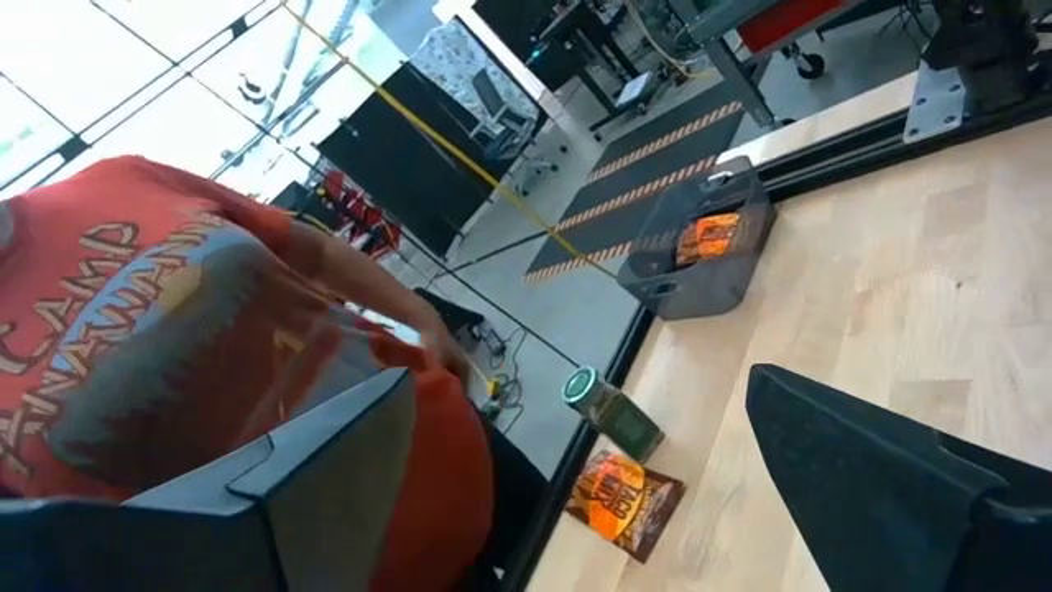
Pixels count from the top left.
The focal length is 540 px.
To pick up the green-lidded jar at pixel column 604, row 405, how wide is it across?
4.1 cm.
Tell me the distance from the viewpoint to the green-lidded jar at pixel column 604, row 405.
51.3 cm.
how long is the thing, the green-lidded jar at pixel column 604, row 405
11.3 cm.
